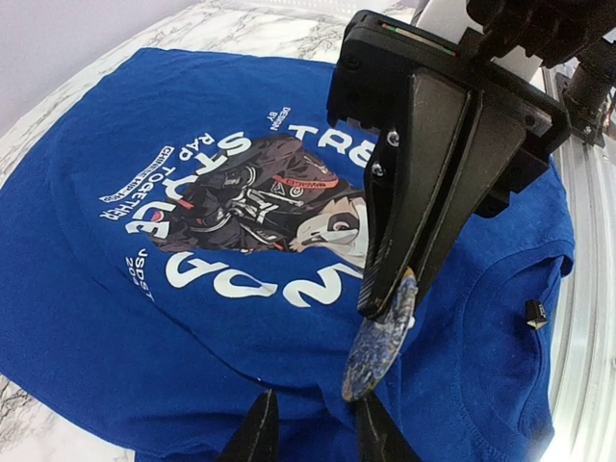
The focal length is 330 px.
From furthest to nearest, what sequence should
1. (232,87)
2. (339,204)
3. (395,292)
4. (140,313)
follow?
(232,87)
(339,204)
(140,313)
(395,292)

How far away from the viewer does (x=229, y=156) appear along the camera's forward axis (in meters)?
0.27

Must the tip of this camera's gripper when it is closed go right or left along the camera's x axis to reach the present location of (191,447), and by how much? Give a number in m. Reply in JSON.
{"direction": "left", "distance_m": 0.069}

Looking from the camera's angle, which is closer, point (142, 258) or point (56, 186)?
point (142, 258)

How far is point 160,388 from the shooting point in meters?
0.17

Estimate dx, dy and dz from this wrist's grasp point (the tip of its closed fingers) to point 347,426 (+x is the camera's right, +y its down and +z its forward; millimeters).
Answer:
(17, 50, 62)

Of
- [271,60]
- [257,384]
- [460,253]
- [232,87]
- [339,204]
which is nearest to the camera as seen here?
[257,384]

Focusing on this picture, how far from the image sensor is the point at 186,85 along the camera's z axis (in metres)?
0.34

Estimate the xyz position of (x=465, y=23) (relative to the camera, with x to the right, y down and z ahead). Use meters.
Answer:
(0.057, -0.080, 0.095)

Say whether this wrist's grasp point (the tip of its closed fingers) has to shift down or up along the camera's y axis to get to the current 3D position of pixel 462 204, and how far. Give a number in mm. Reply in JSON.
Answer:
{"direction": "up", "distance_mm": 63}

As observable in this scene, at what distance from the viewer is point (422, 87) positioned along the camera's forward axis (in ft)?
0.31

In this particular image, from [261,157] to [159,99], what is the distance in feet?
0.57

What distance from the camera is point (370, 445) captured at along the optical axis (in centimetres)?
6.8

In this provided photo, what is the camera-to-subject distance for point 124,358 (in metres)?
0.18

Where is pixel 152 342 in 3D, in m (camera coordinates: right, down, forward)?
(-0.103, 0.067, 0.183)

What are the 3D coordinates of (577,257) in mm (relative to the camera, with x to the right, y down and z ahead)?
(234, 18, 223)

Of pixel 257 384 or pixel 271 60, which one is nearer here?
pixel 257 384

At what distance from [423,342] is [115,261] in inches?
8.57

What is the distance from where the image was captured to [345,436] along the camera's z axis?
0.15 meters

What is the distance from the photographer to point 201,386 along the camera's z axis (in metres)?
0.17

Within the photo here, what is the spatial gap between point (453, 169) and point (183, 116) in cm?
29.9

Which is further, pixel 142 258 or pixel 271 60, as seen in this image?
pixel 271 60

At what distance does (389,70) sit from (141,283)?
0.19 metres

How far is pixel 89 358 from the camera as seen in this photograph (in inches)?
6.85

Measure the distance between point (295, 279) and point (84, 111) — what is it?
14.48 inches

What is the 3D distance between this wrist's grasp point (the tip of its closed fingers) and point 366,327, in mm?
30

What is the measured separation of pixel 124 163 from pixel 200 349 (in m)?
0.20
